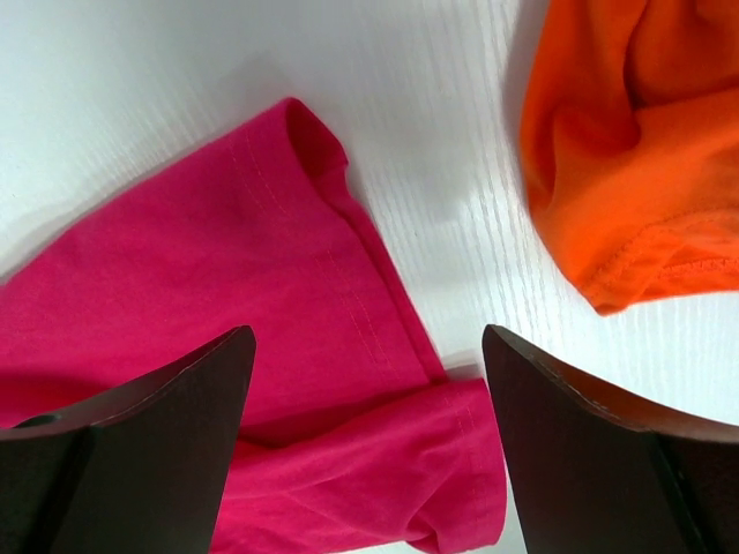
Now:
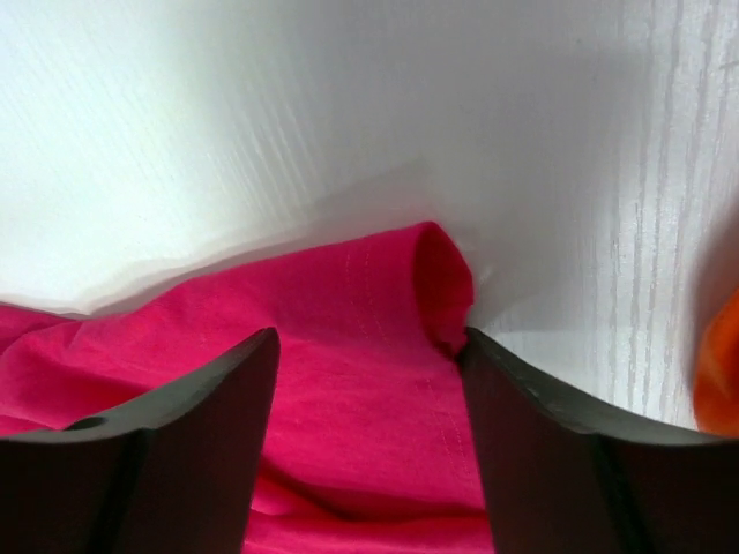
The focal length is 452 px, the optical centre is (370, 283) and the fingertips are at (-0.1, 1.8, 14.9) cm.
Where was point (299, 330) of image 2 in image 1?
[200, 232]
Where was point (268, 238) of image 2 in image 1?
[152, 157]
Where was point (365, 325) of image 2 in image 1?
[257, 200]
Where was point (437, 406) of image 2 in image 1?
[342, 284]
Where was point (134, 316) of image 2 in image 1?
[25, 274]
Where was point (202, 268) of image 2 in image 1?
[92, 207]
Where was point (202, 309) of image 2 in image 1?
[98, 243]
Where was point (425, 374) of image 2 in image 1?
[324, 243]
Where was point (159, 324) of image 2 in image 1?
[55, 274]
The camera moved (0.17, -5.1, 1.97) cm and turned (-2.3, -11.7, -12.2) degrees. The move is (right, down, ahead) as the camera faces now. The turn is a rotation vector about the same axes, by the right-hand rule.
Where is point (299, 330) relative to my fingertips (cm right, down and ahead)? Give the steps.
In image 1: (200, 232)
Lens distortion: small
With the camera's turn undone = (200, 232) rotated by (2.3, 11.7, 12.2) degrees = (313, 193)
Parallax in y = 193 - 330 = -137 px
Pixels from centre = 193 - 283 = -90 px
Depth = (focal length * move down - pixels from centre * move ahead) / parallax = (452 * (-5.1) - (-90) * 1.97) / (-137) = (-2305.2 - (-177.3)) / (-137) = -2127.9 / (-137) = 15.5 cm
Right of the camera = (x - centre x) * depth / focal length = (299 - 370) * 15.5 / 452 = -2.4 cm
Down from the camera = (y - centre y) * depth / focal length = (330 - 283) * 15.5 / 452 = 1.6 cm
Offset = (right, down, depth) - fingertips = (-2.4, 1.6, 15.5) - (-0.1, 1.8, 14.9) = (-2.3, -0.2, 0.6) cm
Between the fingers? maybe
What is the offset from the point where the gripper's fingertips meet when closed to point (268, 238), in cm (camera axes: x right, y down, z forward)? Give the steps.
In image 1: (152, 157)
Lens distortion: small
With the camera's turn undone = (152, 157) rotated by (2.3, 11.7, 12.2) degrees = (285, 115)
Parallax in y = 115 - 238 = -123 px
Pixels from centre = 115 - 283 = -168 px
Depth = (focal length * move down - pixels from centre * move ahead) / parallax = (452 * (-5.1) - (-168) * 1.97) / (-123) = (-2305.2 - (-330.96)) / (-123) = -1974.24 / (-123) = 16.1 cm
Right of the camera = (x - centre x) * depth / focal length = (268 - 370) * 16.1 / 452 = -3.6 cm
Down from the camera = (y - centre y) * depth / focal length = (238 - 283) * 16.1 / 452 = -1.6 cm
Offset = (right, down, depth) - fingertips = (-3.6, -1.6, 16.1) - (-0.1, 1.8, 14.9) = (-3.5, -3.4, 1.2) cm
Between the fingers? no
